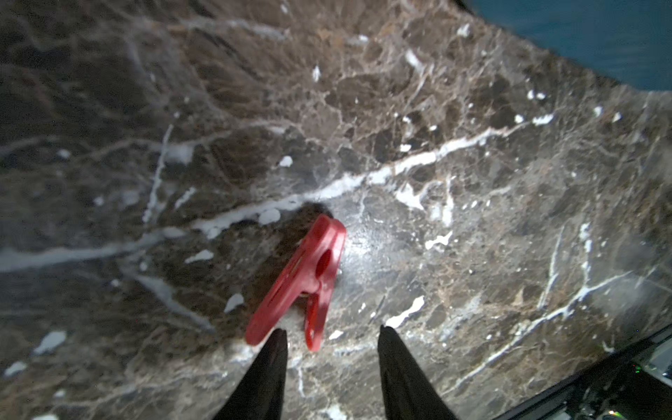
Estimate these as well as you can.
Query: How far is the spot at pixel (x=344, y=203) from me, looking through this camera? Measure in millimetres.
Result: 102 mm
Query: In this picture, how far from the camera is the spot at pixel (x=118, y=175)? Measure in millimetres.
Result: 71 mm
Query: When you look at this picture and think about how far things are from the camera, which would you say is nearer, the spot at pixel (x=319, y=70) or the spot at pixel (x=325, y=399)?
Result: the spot at pixel (x=319, y=70)
Query: Depth estimate for the spot at pixel (x=273, y=377), please. Measure in millimetres.
Result: 74 mm
